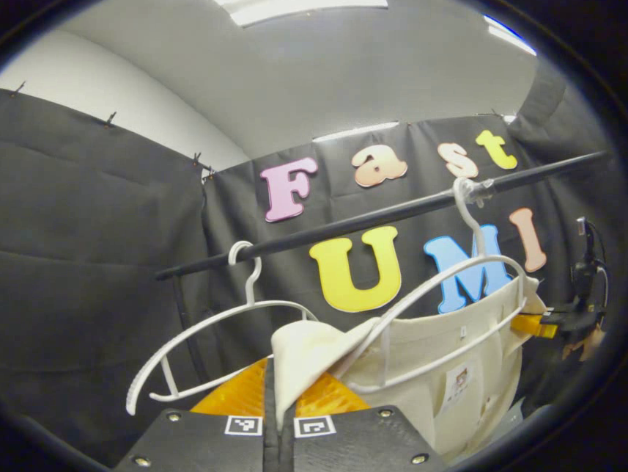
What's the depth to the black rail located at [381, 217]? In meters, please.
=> 0.254 meters
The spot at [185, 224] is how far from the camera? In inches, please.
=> 38.8 inches
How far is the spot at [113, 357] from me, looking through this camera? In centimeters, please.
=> 43.0 centimeters
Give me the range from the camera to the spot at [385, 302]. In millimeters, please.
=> 769 millimeters
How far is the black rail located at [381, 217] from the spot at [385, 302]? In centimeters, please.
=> 61.5 centimeters
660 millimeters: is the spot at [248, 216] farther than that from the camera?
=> yes
